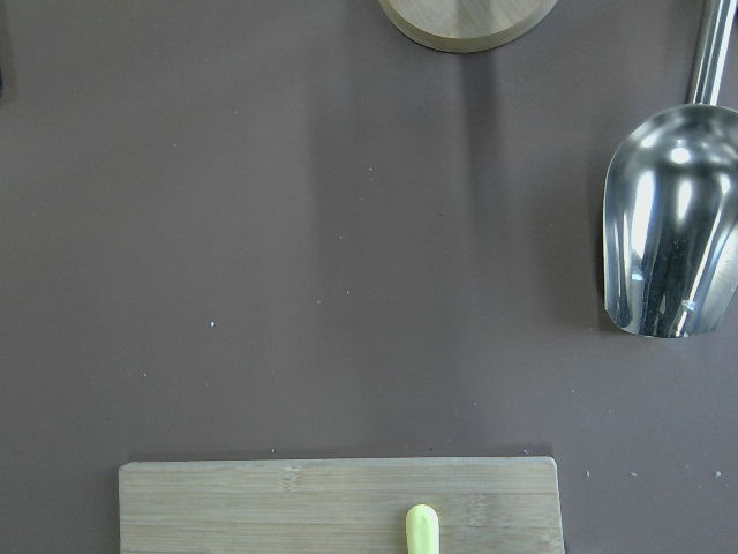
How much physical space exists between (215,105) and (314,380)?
0.240 meters

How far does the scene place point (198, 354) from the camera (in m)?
0.428

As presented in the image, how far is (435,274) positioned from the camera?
39.4 cm

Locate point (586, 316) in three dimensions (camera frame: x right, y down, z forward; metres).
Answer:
(0.150, 0.029, 0.371)

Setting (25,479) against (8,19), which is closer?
(25,479)

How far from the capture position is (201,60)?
0.449 m

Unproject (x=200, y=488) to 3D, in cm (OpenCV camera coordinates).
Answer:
(-12.8, 16.1, 40.2)

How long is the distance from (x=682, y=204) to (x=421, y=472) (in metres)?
0.246

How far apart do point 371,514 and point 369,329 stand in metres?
0.129

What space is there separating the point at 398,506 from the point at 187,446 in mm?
175

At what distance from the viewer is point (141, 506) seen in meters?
0.410

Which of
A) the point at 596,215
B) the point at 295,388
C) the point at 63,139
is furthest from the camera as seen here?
the point at 63,139

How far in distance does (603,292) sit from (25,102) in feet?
1.696

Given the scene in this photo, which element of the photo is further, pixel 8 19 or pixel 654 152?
pixel 8 19

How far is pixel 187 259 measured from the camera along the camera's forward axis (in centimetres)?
43.7

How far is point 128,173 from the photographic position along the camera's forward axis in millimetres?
455

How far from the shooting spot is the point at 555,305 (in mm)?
376

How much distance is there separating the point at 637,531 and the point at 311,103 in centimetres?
38.7

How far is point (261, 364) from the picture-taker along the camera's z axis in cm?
41.6

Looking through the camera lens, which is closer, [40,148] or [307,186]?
[307,186]

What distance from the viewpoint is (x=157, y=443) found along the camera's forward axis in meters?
0.429

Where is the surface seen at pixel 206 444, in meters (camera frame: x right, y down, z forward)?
(-0.129, 0.134, 0.420)

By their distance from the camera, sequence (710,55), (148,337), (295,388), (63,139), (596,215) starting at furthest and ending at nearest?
(63,139) > (148,337) > (295,388) > (596,215) > (710,55)
